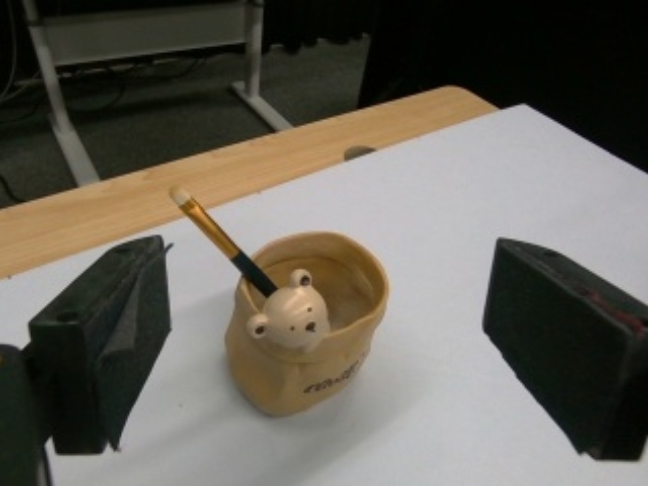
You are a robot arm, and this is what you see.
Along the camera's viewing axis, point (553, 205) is 43.5cm out.
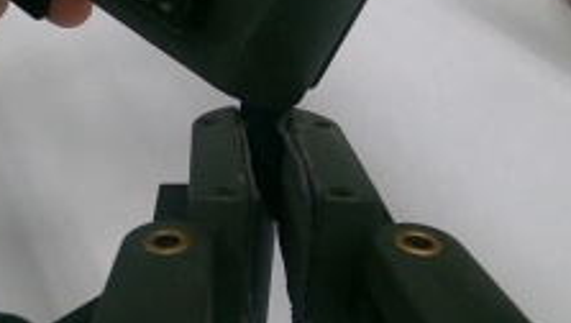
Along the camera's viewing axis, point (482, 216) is 20.8cm out.
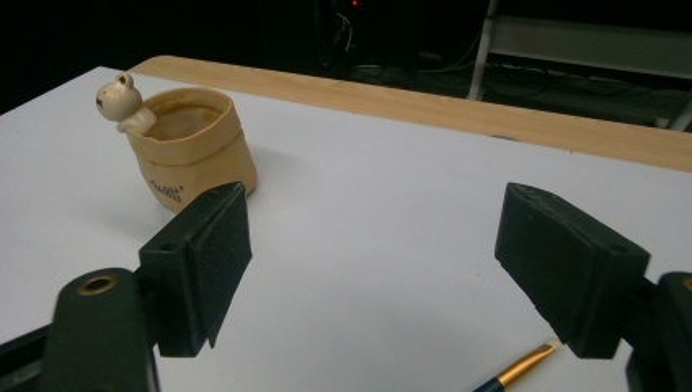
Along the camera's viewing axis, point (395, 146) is 32.1cm out.
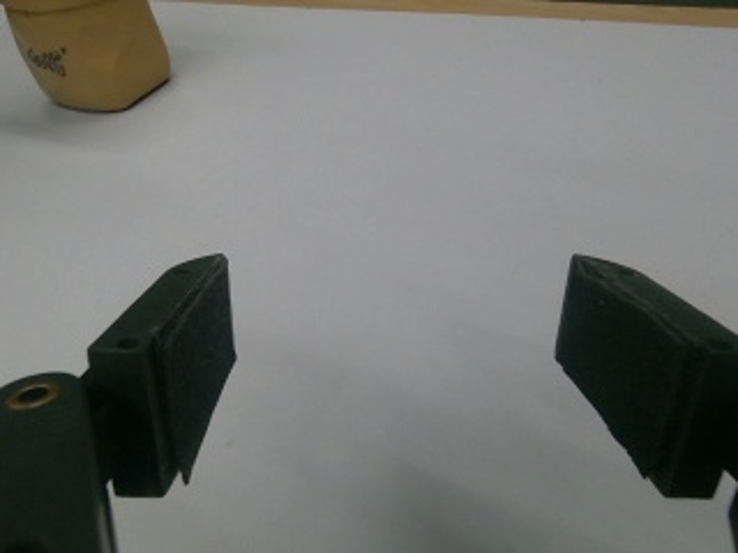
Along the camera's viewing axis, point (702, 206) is 19.0cm out.
